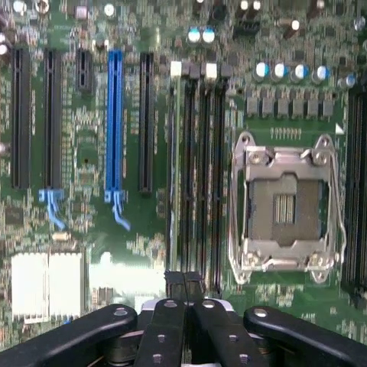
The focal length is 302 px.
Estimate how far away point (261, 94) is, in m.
0.20
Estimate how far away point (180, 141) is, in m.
0.20
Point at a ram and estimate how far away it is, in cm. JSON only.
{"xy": [172, 176], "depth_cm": 20.3}
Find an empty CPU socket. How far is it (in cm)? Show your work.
Location: (283, 207)
Opposite edges: (286, 270), (287, 146)
Size in the image = sqrt((287 - 286)^2 + (270 - 146)^2) = 124 px
Physical size: about 8.4 cm
Distance = focal length * physical size / size in the image = 302 * 8.4 / 124 = 20.5 cm
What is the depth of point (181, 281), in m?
0.14
